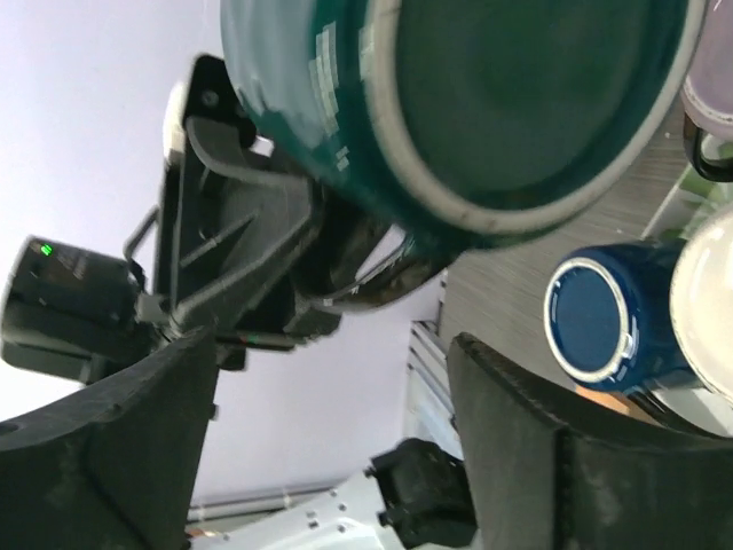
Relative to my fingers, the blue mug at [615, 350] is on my right.
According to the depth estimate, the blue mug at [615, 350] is 0.254 meters from the camera.
